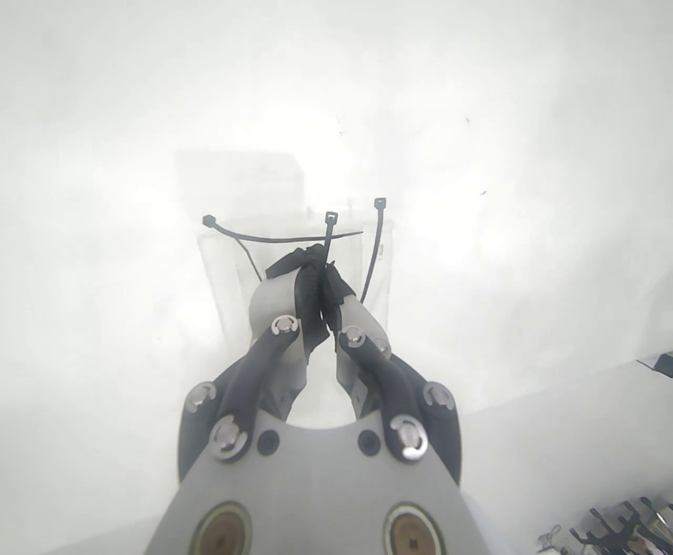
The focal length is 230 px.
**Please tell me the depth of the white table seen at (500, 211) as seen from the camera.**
170 mm

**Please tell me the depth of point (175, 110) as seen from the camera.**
123 mm

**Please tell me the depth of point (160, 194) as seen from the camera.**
136 mm

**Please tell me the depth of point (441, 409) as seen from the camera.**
71 mm

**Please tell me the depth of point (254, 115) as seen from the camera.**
128 mm

